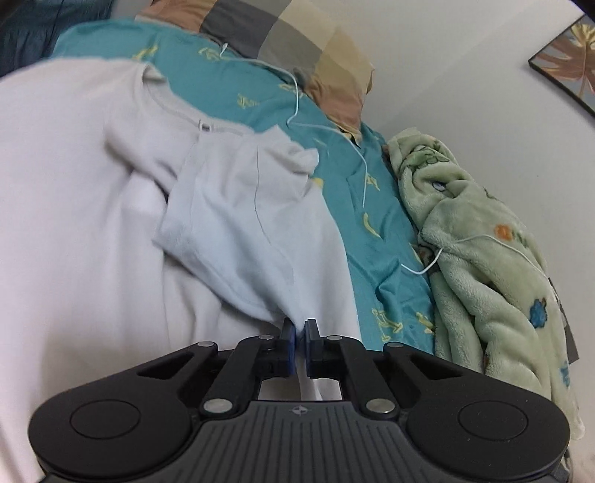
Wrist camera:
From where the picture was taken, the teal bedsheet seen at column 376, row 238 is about 42.7cm away.
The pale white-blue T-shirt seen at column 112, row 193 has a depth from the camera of 15.2cm.
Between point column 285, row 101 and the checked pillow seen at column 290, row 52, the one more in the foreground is point column 285, row 101.
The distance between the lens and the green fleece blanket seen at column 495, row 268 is 39.2cm.
